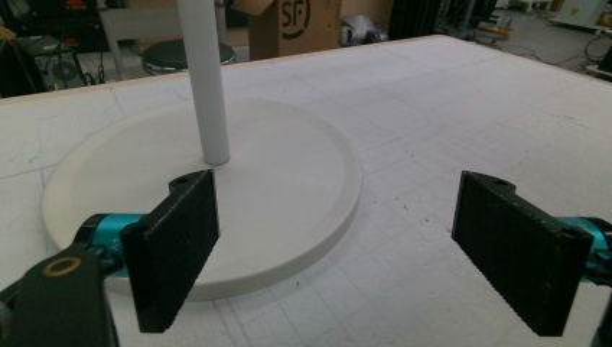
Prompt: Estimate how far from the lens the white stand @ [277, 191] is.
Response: Maybe 207 millimeters.

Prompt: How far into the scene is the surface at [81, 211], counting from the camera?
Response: Roughly 183 millimeters from the viewpoint.

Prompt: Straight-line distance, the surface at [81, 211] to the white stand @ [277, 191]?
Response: Estimated: 117 millimeters.

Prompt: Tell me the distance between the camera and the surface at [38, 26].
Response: Roughly 2120 millimeters from the viewpoint.

